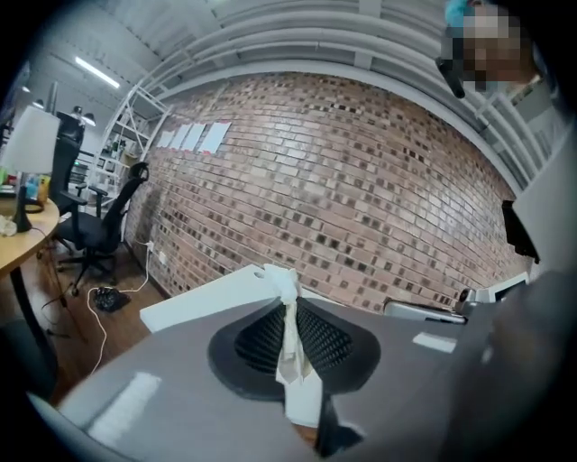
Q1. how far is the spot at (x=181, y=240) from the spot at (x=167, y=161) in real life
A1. 89.4 centimetres

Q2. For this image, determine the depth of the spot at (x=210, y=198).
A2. 86.8 centimetres

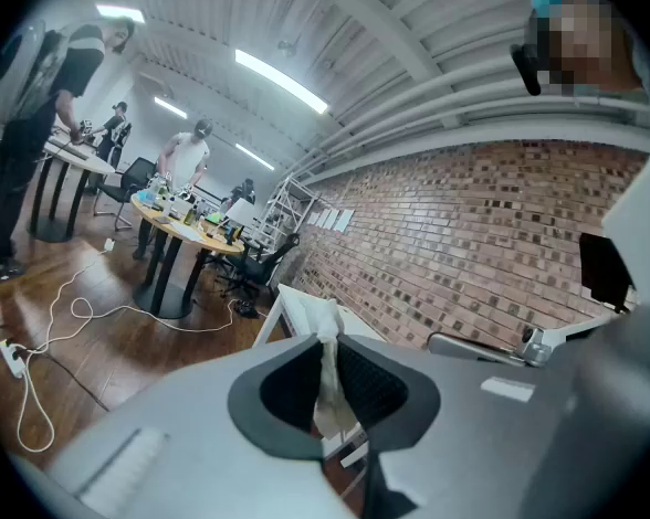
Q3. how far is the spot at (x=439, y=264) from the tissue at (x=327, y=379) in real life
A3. 101.4 centimetres

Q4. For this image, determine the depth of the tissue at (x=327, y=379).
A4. 9.9 centimetres

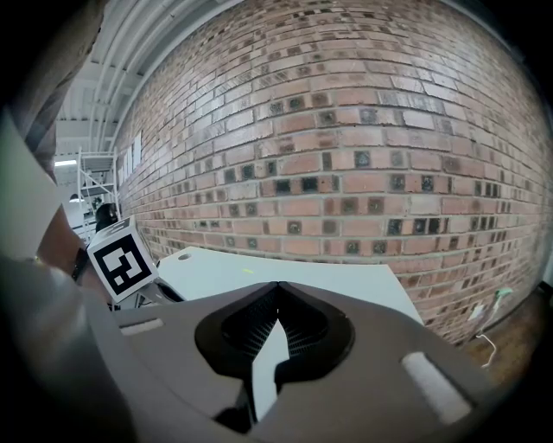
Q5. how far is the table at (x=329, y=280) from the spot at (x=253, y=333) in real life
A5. 26.6 centimetres

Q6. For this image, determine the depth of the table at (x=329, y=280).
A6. 28.5 centimetres

